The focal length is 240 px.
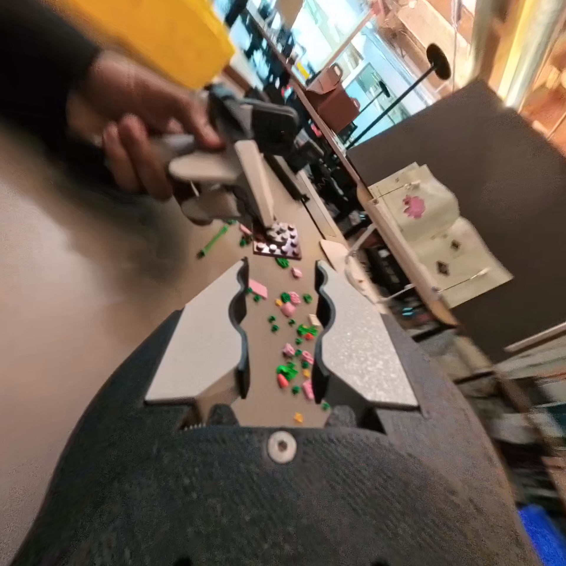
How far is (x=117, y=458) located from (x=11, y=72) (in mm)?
244

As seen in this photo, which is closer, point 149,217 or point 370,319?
point 370,319

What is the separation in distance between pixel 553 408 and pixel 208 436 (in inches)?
225.69

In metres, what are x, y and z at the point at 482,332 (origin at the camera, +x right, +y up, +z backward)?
(0.324, -0.080, -0.386)

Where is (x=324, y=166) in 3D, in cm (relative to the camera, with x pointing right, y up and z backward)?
(38.1, 106.9, -218.2)

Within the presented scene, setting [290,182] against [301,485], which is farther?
[290,182]

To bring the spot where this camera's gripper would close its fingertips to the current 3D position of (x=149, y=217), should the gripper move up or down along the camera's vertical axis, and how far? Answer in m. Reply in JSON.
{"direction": "up", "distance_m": 0.047}

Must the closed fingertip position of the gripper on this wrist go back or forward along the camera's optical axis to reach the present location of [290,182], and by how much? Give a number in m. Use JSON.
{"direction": "forward", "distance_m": 0.398}

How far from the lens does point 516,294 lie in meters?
0.382

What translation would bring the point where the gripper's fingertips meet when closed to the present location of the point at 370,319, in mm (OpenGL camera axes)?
(33, -28, 64)

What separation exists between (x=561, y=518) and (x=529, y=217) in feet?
7.775

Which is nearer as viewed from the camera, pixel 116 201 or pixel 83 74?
pixel 83 74

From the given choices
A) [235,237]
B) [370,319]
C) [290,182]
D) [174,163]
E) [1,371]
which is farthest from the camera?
[290,182]

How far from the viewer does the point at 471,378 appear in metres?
4.054

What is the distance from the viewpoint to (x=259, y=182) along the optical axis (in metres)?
0.154

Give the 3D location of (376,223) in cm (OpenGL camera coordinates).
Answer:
(18.2, 11.6, -46.1)

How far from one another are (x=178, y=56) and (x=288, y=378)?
50.6cm

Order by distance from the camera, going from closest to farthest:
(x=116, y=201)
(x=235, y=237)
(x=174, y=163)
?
(x=174, y=163), (x=116, y=201), (x=235, y=237)

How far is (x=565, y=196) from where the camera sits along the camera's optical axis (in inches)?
15.30

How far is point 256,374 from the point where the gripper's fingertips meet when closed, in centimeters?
12.3

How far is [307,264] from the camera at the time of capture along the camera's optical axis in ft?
1.407

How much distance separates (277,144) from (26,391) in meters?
0.276

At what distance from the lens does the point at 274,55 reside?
2.131m

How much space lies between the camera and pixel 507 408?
402.3cm

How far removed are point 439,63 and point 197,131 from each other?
3695 millimetres

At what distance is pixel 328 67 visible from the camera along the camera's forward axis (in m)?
1.998

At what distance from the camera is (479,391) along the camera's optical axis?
4214 millimetres
